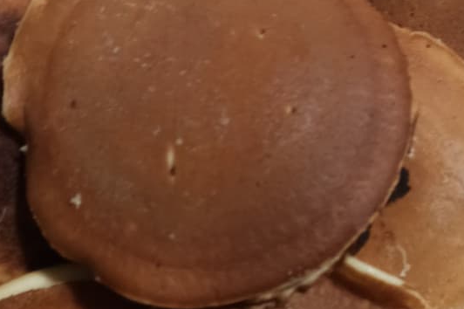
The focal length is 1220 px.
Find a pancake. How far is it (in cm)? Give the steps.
Location: (207, 111)
Edges: (17, 41), (393, 183)
Size in pixels = √((393 − 17)² + (183 − 41)²) = 402 px
Real size ≈ 10.3 cm
Depth = focal length × real size / size in pixels = 1220 × 10.3 / 402 = 31.3 cm
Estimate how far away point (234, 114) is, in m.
0.308
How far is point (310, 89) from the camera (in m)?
0.309
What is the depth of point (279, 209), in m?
0.308
